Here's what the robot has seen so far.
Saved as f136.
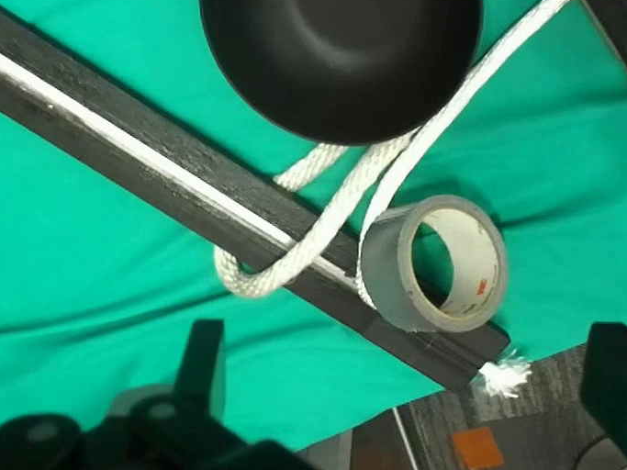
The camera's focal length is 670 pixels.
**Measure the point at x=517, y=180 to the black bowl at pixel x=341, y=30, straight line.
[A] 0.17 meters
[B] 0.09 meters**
[A] 0.17 meters

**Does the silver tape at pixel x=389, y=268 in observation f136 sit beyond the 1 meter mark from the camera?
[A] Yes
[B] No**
[B] No

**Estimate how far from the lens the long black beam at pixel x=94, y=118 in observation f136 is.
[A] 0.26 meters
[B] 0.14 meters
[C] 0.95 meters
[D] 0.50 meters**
[D] 0.50 meters

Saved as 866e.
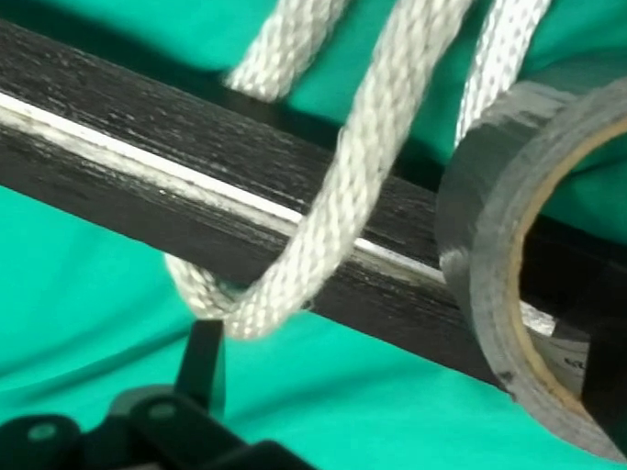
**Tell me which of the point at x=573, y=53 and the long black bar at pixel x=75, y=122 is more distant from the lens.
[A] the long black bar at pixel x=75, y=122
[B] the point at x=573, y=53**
[A] the long black bar at pixel x=75, y=122

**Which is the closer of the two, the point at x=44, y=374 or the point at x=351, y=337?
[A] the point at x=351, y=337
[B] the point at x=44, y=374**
[A] the point at x=351, y=337

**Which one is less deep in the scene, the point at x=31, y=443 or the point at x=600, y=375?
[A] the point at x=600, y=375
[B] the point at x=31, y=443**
[B] the point at x=31, y=443

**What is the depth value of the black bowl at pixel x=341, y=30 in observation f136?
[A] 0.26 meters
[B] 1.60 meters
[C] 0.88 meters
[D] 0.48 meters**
[D] 0.48 meters

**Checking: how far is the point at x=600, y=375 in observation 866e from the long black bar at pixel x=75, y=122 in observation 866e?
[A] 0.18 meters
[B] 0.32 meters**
[A] 0.18 meters

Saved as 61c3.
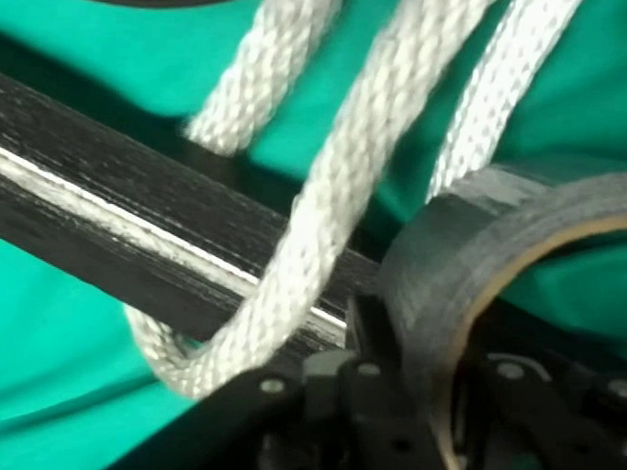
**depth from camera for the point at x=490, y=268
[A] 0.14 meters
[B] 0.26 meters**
[A] 0.14 meters

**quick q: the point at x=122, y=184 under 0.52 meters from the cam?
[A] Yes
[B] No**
[A] Yes

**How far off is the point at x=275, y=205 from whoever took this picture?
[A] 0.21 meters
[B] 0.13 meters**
[A] 0.21 meters

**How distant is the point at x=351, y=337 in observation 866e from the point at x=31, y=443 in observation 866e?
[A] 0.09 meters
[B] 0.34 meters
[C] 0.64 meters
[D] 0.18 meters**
[D] 0.18 meters

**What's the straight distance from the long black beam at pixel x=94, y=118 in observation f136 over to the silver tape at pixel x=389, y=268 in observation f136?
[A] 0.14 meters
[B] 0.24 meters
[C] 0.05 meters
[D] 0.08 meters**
[B] 0.24 meters

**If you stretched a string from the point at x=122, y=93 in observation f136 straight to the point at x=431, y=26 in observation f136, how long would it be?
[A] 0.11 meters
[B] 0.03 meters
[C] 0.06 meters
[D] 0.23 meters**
[D] 0.23 meters

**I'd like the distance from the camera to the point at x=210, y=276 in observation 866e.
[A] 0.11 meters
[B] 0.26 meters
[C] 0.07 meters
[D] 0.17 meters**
[B] 0.26 meters

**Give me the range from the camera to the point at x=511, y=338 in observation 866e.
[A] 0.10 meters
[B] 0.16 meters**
[B] 0.16 meters

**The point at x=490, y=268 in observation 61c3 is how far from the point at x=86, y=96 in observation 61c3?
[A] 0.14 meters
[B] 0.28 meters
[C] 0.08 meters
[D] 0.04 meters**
[A] 0.14 meters

